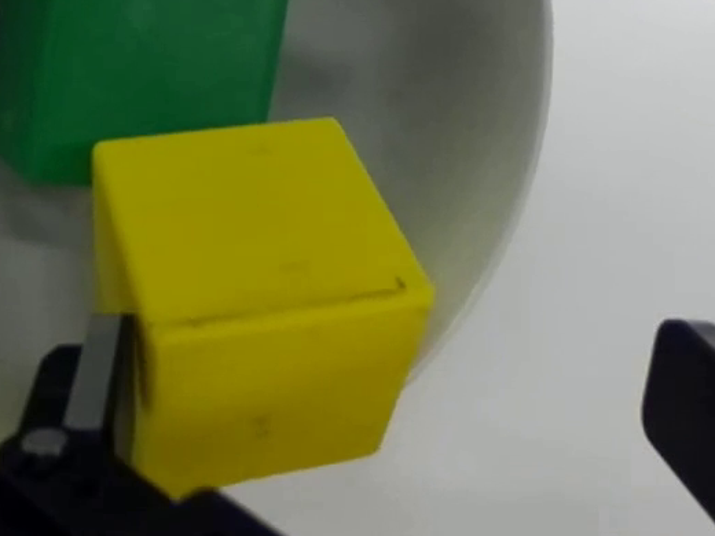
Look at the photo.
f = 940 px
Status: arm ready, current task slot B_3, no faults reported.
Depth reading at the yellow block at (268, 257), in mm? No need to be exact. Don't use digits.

One hundred fifty millimetres.

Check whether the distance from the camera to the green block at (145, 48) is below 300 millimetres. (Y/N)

Y.

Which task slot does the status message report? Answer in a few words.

Slot B_3

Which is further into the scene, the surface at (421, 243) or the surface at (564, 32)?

The surface at (564, 32).

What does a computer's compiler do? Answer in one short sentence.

It translates source code into a form such as machine code that a computer can run.

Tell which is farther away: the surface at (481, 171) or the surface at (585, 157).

The surface at (585, 157).

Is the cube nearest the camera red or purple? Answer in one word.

Yellow

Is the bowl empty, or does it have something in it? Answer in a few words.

It has something in it

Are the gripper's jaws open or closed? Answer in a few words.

The jaws are open

